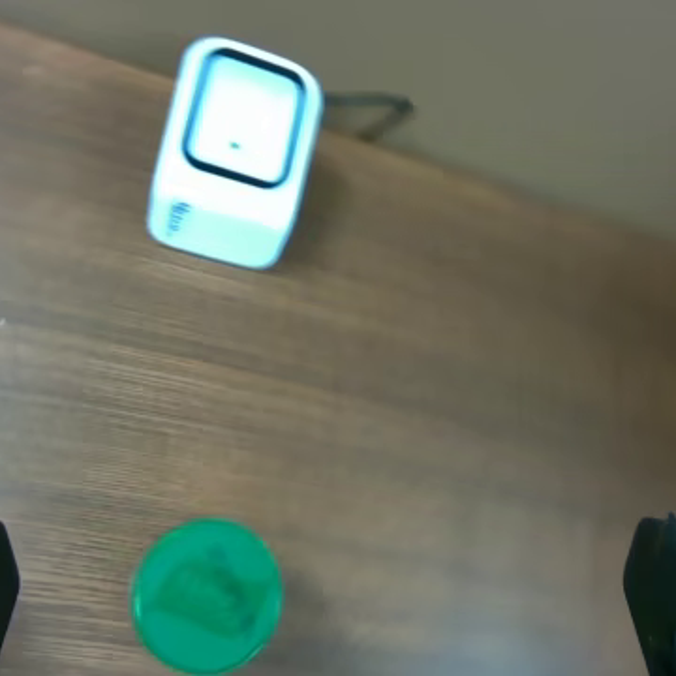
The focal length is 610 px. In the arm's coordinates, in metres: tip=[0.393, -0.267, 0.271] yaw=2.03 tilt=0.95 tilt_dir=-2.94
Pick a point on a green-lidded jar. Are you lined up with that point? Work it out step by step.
Green-lidded jar: pixel (207, 575)
Where the gripper would land, going straight down: (165, 602)
Gap right in the image ≈ 0.017 m
Gap up in the image ≈ 0.012 m
Image right, in the arm's axes = (cos(yaw), sin(yaw)) = (cos(2.03), sin(2.03)) = (-0.443, 0.896)
Image up, in the arm's axes = (-sin(yaw), cos(yaw)) = (-0.896, -0.443)
Move = gap right × image right + gap up × image up = 0.017 × (-0.443, 0.896) + 0.012 × (-0.896, -0.443) = (-0.018, 0.010) m
Goal = tip + move = (0.393, -0.267) + (-0.018, 0.010) = (0.375, -0.257) m
Length of the move = √((-0.018)² + 0.010²) = 0.021 m
Lined up (within 0.02 m)? 0.021 ≥ 0.02, so no
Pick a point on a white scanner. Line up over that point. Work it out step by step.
White scanner: pixel (241, 130)
Where the gripper would land, going straight down: (165, 602)
Gap right in the image ≈ 0.014 m
Gap up in the image ≈ 0.280 m
Image right, in the arm's axes = (cos(yaw), sin(yaw)) = (cos(2.03), sin(2.03)) = (-0.443, 0.896)
Image up, in the arm's axes = (-sin(yaw), cos(yaw)) = (-0.896, -0.443)
Move = gap right × image right + gap up × image up = 0.014 × (-0.443, 0.896) + 0.280 × (-0.896, -0.443) = (-0.257, -0.111) m
Goal = tip + move = (0.393, -0.267) + (-0.257, -0.111) = (0.136, -0.378) m
Length of the move = √((-0.257)² + (-0.111)²) = 0.280 m
Already lined up (within 0.02 m)? 0.280 ≥ 0.02, so no
